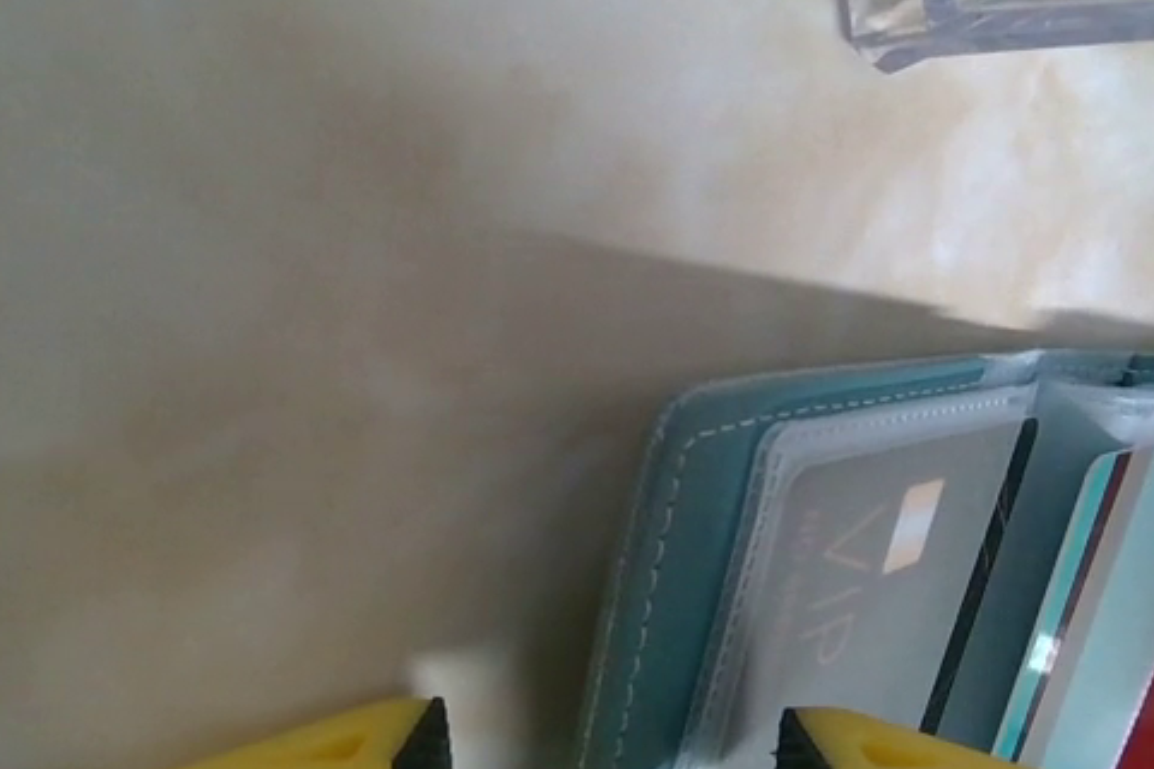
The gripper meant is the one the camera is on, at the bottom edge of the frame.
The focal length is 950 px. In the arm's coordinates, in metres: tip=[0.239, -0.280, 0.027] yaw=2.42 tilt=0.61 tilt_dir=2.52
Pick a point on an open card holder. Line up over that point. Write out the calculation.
Open card holder: at (659, 541)
Spot straight below the gripper: (614, 749)
Offset right in the image ~ 0.001 m
Offset up in the image ~ 0.026 m
Image right, in the arm's axes = (cos(yaw), sin(yaw)) = (cos(2.42), sin(2.42)) = (-0.751, 0.661)
Image up, in the arm's axes = (-sin(yaw), cos(yaw)) = (-0.661, -0.751)
Move = offset right * image right + offset up * image up = 0.001 * (-0.751, 0.661) + 0.026 * (-0.661, -0.751) = (-0.018, -0.019) m
Goal = tip + move = (0.239, -0.280) + (-0.018, -0.019) = (0.221, -0.299) m
Length of the move = sqrt((-0.018)**2 + (-0.019)**2) = 0.026 m
Lined up before moving (within 0.02 m)? 0.026 >= 0.02, so no
